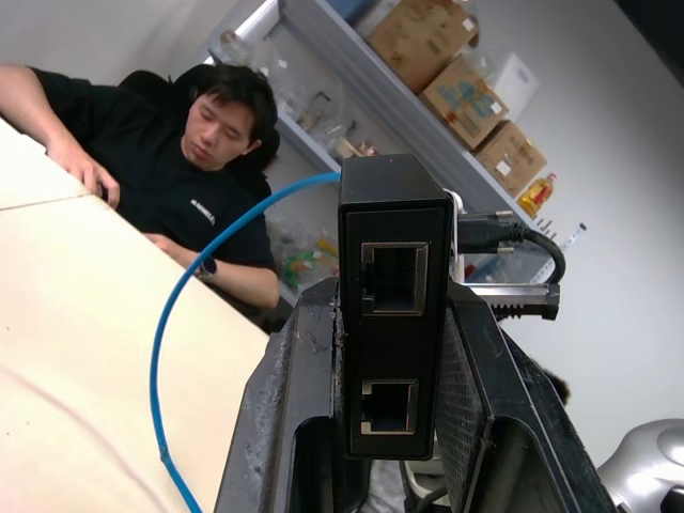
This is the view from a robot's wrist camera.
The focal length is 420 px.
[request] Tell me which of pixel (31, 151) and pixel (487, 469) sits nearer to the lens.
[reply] The nearer one is pixel (487, 469).
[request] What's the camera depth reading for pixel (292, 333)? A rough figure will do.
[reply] Depth: 0.08m.
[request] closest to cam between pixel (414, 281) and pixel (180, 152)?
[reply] Pixel (414, 281), I think.
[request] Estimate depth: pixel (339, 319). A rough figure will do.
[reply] Pixel (339, 319) sits about 0.08m away.
